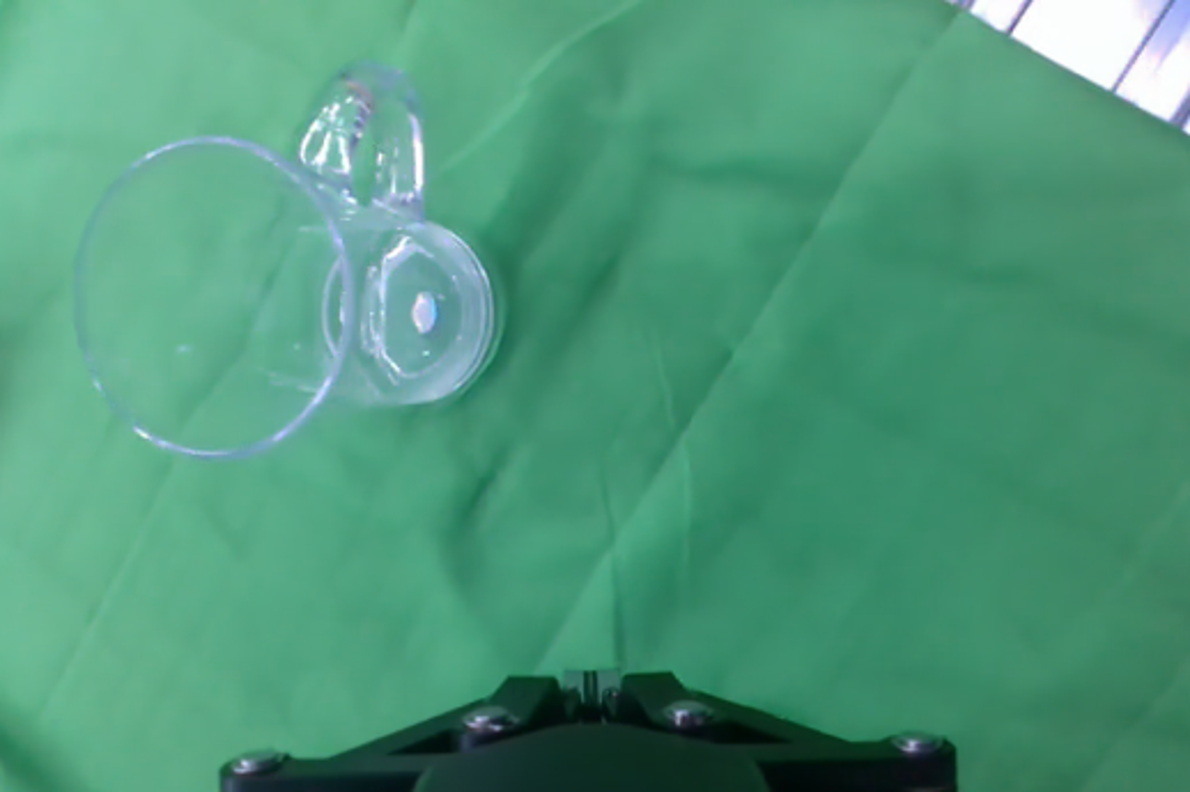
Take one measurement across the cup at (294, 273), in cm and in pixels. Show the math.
True size ≈ 12.7 cm
Edge pixels: (86, 357), (425, 221)
Size in the image = sqrt((425 - 86)^2 + (357 - 221)^2) = 365 px
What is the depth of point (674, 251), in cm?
38.8
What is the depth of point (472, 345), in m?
0.407
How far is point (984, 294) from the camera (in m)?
0.358
